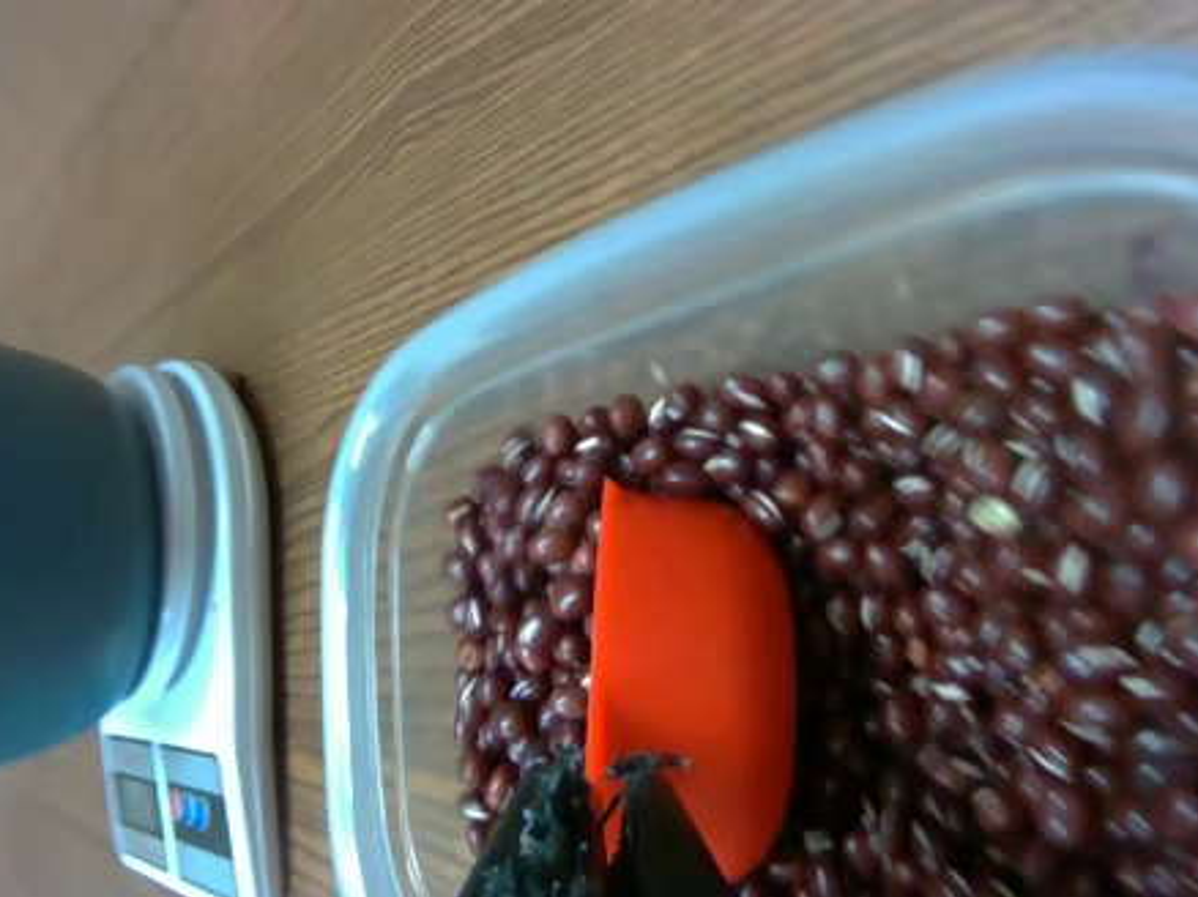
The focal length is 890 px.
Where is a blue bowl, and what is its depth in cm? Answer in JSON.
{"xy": [23, 548], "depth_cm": 27.4}
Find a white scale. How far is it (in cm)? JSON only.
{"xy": [187, 761], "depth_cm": 34.2}
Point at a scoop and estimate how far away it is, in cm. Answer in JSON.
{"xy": [693, 624], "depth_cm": 12.1}
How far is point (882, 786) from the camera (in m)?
0.127
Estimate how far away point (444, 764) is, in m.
0.158
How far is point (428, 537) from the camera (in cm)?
15.9
